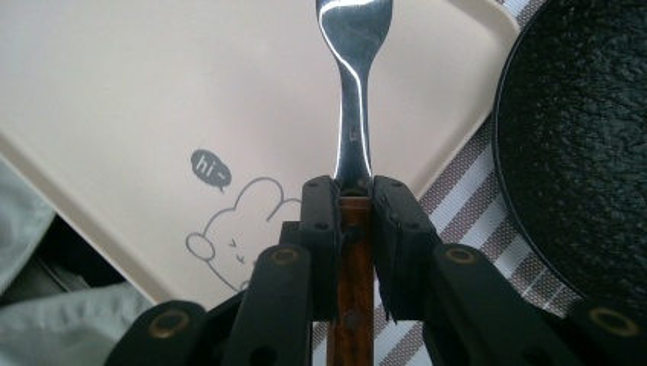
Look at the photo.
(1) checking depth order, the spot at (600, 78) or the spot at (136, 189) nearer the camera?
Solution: The spot at (600, 78)
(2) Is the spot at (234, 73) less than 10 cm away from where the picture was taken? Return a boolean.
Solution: False
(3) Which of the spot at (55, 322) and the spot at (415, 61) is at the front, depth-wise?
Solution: The spot at (415, 61)
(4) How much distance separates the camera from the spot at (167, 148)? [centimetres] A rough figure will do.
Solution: About 22 cm
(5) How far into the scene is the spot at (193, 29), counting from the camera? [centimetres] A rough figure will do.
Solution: About 22 cm
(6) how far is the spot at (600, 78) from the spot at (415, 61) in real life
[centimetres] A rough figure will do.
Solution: About 10 cm
